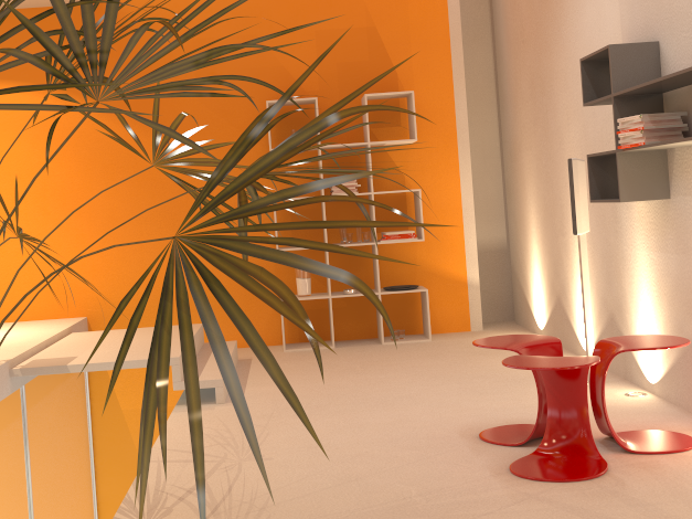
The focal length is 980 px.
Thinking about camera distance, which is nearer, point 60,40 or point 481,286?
point 60,40

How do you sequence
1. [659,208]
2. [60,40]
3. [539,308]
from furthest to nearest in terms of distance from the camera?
[539,308] → [659,208] → [60,40]

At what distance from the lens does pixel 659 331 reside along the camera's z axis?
17.3 ft

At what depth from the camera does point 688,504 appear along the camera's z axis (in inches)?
142

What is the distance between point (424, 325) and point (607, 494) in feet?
14.4

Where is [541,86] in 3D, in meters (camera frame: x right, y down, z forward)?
(1.42, -1.26, 7.13)

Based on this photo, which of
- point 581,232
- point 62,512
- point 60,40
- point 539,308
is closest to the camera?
point 60,40

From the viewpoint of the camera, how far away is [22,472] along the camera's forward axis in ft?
20.1

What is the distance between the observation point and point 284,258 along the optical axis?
1926 mm

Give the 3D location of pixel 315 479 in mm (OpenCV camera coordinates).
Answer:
(-132, 922, 4174)

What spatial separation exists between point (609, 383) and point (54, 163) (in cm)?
477

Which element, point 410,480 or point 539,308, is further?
point 539,308

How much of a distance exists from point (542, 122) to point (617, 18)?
177 centimetres

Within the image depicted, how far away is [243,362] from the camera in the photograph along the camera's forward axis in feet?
24.3

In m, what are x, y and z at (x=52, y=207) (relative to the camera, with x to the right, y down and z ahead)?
(-2.44, -0.43, 8.03)

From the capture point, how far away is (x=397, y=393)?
588 centimetres

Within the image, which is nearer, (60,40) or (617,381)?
(60,40)

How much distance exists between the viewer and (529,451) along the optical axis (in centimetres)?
443

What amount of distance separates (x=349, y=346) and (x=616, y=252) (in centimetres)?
270

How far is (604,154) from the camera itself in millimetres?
5109

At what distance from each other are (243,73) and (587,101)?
353cm

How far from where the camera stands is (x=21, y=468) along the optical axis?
6.11m

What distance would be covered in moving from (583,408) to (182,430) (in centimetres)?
215
